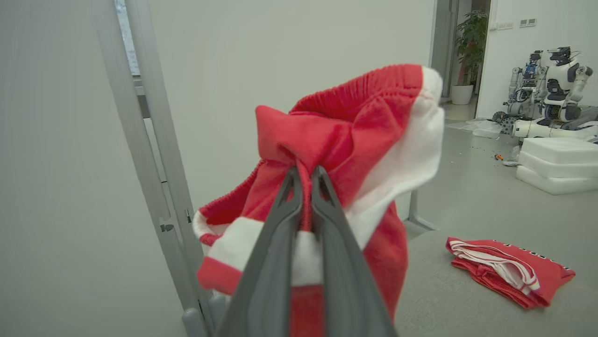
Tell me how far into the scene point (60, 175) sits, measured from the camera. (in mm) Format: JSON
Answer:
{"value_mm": 366}
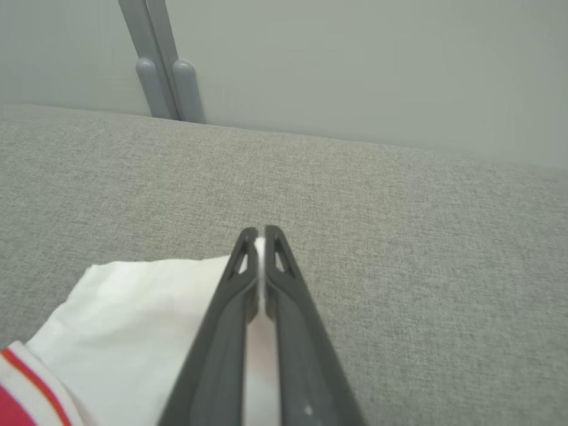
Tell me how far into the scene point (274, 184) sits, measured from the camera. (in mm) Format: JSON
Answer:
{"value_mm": 200}
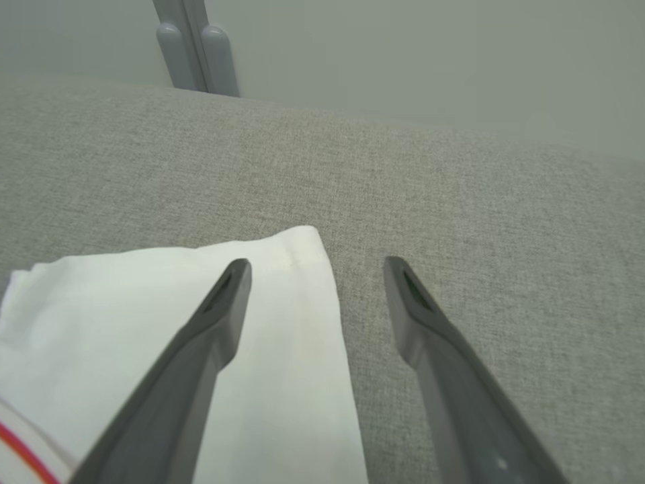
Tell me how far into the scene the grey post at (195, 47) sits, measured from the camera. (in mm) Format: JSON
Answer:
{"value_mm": 484}
